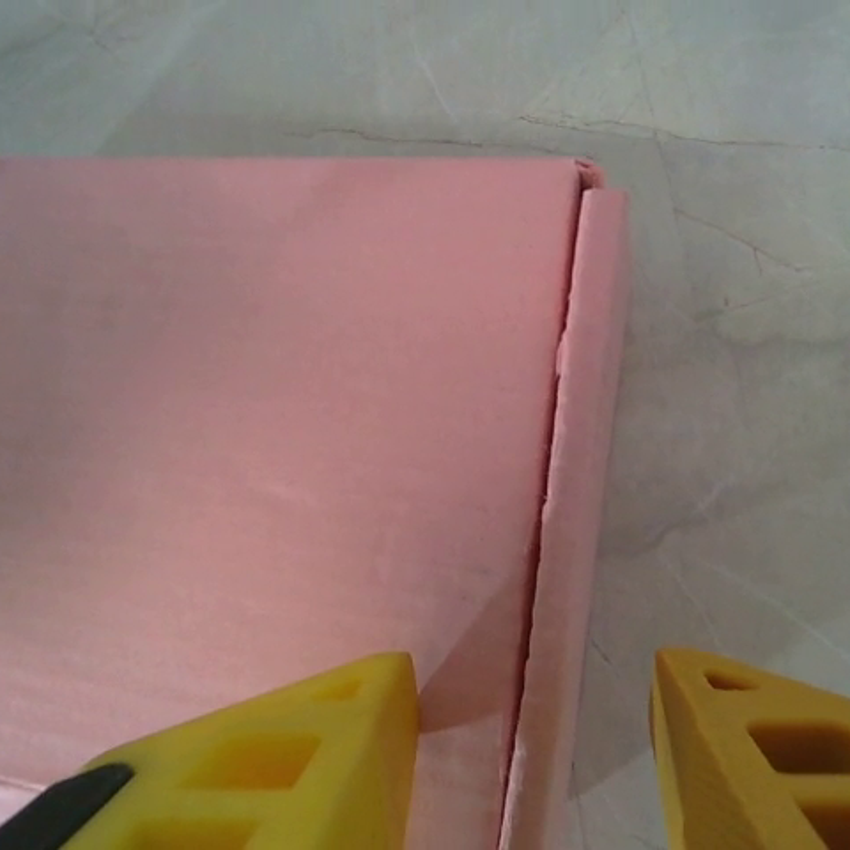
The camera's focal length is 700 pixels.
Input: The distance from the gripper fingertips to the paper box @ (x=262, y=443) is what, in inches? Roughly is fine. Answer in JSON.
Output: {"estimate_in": 2}
